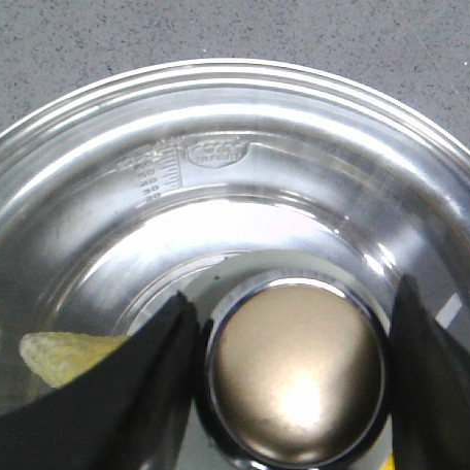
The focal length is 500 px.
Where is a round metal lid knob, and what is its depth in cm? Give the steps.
Location: (295, 374)
Edges: (295, 286), (295, 468)
Size in pixels = 468 - 286 = 182 px
Actual size ≈ 3.6 cm
Distance from the camera = focal length * actual size / size in pixels = 500 * 3.6 / 182 = 9.9 cm
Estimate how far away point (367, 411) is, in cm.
10.4
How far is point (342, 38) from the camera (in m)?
0.39
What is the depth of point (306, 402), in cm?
10.2
